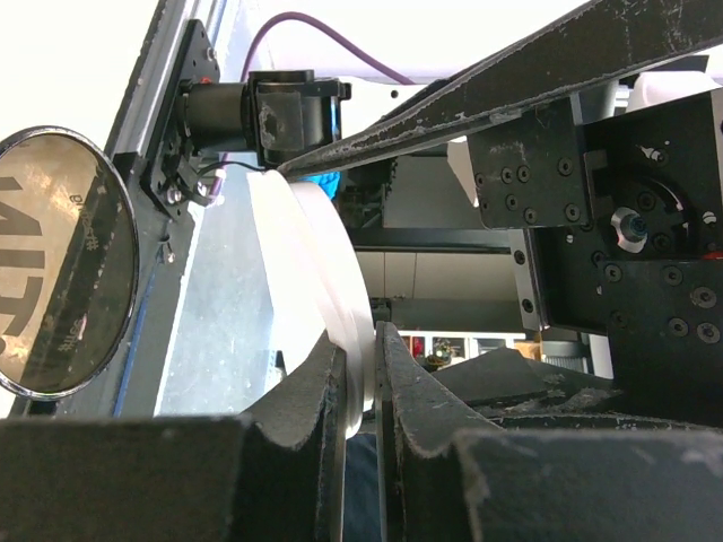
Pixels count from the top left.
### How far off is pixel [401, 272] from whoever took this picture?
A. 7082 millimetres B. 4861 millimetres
B

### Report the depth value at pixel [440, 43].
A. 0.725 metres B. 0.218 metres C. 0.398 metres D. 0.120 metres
A

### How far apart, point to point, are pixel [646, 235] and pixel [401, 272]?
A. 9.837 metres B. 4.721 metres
B

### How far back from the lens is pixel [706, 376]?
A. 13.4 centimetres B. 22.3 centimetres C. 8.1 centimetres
A

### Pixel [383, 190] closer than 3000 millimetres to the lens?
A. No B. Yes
A

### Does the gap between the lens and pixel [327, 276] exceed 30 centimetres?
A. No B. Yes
A

